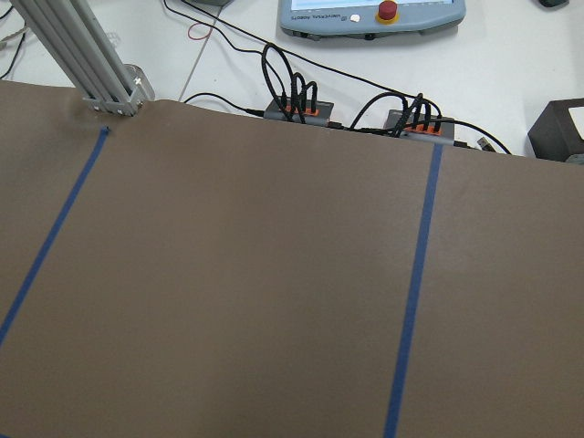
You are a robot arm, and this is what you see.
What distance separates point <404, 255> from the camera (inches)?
16.9 inches
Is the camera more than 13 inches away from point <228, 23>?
Yes
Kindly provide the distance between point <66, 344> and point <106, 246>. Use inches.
4.2 inches
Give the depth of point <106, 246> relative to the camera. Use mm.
463 millimeters
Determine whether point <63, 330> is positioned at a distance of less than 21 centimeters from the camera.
No
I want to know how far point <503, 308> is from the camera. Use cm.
40.0 centimeters
